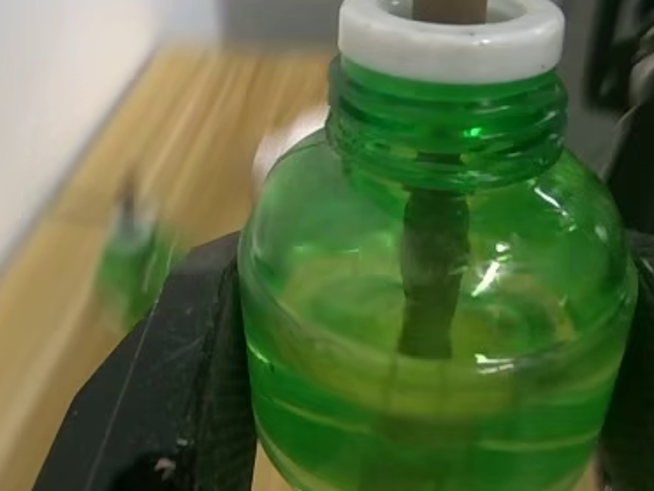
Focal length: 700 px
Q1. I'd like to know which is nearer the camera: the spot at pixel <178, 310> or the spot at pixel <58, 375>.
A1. The spot at pixel <178, 310>.

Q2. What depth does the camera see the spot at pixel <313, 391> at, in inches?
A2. 2.8 in.

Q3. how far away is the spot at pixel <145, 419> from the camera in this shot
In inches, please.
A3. 2.5 in.

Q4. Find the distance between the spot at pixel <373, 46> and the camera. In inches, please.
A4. 2.4 in.

